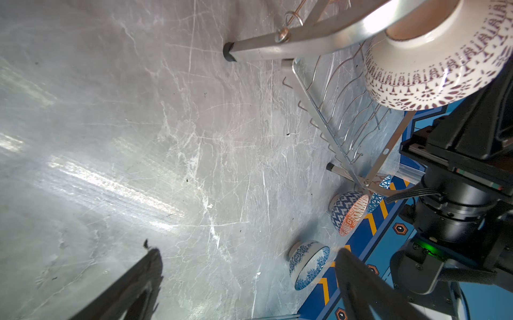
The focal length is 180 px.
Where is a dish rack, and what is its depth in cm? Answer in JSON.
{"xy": [348, 117], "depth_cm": 36.3}
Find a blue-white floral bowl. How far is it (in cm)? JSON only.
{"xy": [309, 254], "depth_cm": 39.5}
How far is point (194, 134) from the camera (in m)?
0.194
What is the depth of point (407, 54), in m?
0.163
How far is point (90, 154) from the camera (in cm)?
15.0
